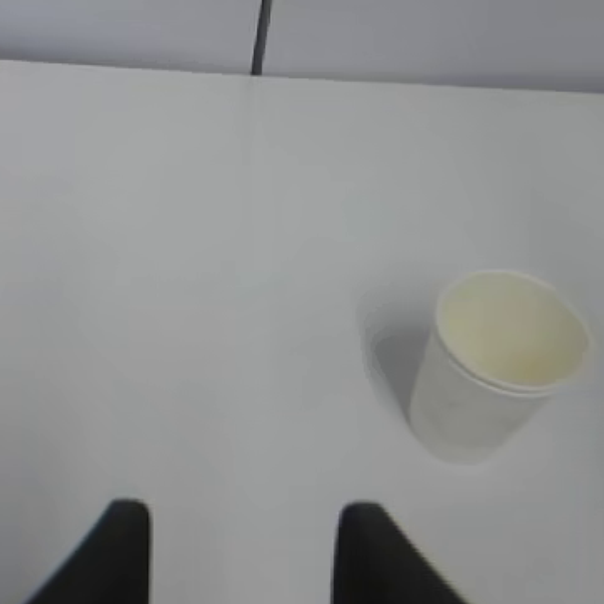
<question>What's the grasp width for the cup located at (508,342)?</question>
<answer>0.063 metres</answer>
<question>What length does the cup located at (508,342) have?</question>
<answer>0.100 metres</answer>
<question>So how far away from us is the cup located at (508,342) in this picture?</question>
<answer>0.416 metres</answer>
